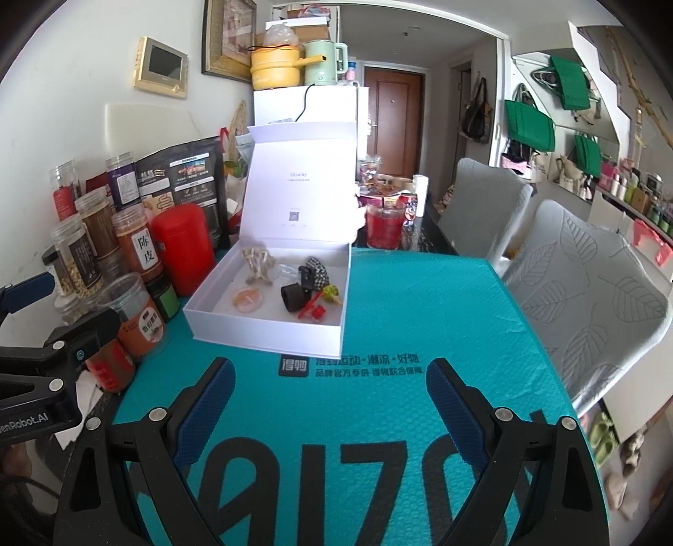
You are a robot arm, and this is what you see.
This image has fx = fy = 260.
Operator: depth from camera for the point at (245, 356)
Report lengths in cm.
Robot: 32.8 centimeters
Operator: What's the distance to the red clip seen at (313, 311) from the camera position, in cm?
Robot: 37.9 centimeters
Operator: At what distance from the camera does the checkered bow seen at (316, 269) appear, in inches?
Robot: 17.1 inches
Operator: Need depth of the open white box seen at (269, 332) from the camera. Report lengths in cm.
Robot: 31.4 centimeters
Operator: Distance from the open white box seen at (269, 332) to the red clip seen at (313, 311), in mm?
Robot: 85 millimeters
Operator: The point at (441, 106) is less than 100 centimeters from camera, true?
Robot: No
